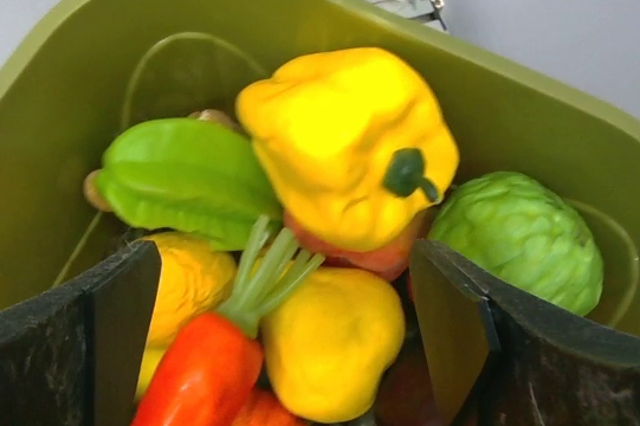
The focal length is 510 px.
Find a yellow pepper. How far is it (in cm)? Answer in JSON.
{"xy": [341, 118], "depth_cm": 18.1}
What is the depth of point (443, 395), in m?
0.117
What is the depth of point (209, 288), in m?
0.241
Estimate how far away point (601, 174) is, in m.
0.208
